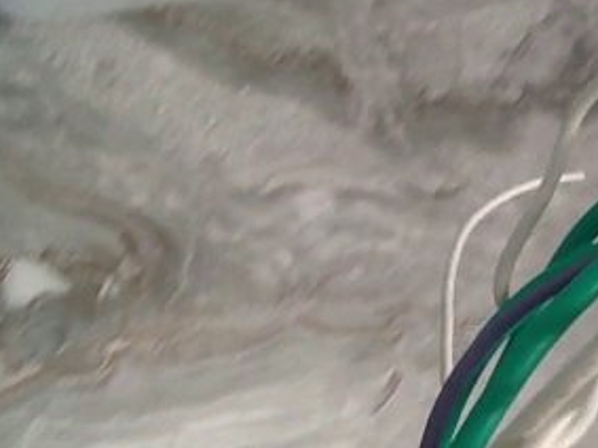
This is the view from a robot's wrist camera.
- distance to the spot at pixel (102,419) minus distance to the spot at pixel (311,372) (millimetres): -48
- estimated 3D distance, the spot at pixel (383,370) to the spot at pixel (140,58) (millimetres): 175
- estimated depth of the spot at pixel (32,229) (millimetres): 315
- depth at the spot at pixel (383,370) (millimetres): 356
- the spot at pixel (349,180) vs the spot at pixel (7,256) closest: spot at pixel (7,256)
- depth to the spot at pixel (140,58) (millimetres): 380
